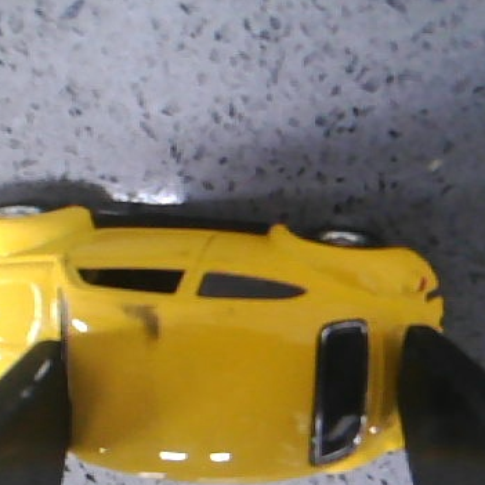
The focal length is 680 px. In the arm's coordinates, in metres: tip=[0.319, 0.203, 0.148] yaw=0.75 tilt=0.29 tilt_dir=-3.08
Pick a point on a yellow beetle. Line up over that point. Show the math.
Yellow beetle: pixel (231, 354)
Going straight down, the gripper lands at: (246, 386)
Offset right in the image ≈ -0.001 m
Offset up in the image ≈ 0.008 m
Image right, in the arm's axes = (cos(yaw), sin(yaw)) = (cos(0.75), sin(0.75)) = (0.732, 0.682)
Image up, in the arm's axes = (-sin(yaw), cos(yaw)) = (-0.682, 0.732)
Move = offset right × image right + offset up × image up = -0.001 × (0.732, 0.682) + 0.008 × (-0.682, 0.732) = (-0.006, 0.005) m
New position = tip + move = (0.319, 0.203) + (-0.006, 0.005) = (0.313, 0.208) m
Length of the move = √((-0.006)² + 0.005²) = 0.008 m
Lined up before the move (within 0.02 m)? 0.008 < 0.02, so yes
